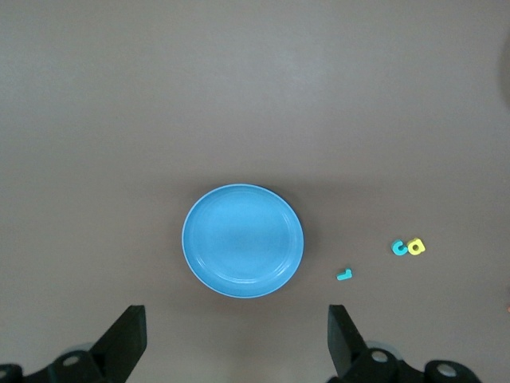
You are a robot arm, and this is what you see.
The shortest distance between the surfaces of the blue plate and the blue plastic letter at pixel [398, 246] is 0.146 m.
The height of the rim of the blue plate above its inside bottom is 0.021 m.
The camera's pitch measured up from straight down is 13 degrees.
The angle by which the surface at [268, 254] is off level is 3 degrees.
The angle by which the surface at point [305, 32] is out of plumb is 90 degrees.
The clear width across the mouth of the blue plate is 0.186 m.
